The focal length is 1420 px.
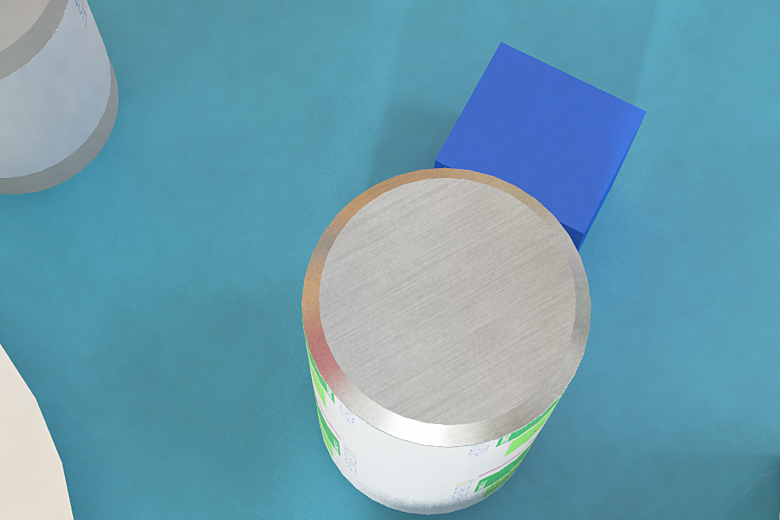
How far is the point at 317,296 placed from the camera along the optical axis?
1.053 feet

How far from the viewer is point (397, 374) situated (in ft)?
1.03

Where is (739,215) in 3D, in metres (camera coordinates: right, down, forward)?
(0.112, -0.014, 0.458)

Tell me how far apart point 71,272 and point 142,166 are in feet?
0.14

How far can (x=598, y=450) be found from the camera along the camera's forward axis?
1.424 ft

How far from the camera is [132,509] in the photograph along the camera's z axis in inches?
16.79

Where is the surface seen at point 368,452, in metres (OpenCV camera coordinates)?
(-0.005, 0.048, 0.352)

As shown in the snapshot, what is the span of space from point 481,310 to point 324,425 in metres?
0.09

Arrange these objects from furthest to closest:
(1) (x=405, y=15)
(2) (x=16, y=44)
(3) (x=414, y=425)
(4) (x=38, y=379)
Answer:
(1) (x=405, y=15) > (4) (x=38, y=379) > (2) (x=16, y=44) > (3) (x=414, y=425)

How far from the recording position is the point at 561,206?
397 mm

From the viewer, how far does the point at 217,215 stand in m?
0.46

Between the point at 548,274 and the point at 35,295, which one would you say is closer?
the point at 548,274

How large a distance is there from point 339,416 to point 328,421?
2.9 cm

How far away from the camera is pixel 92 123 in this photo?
0.44 metres

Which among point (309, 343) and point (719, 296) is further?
point (719, 296)

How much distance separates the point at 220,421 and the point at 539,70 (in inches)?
5.62

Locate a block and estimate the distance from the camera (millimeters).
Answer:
[543, 136], 403 millimeters

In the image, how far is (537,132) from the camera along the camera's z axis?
404mm
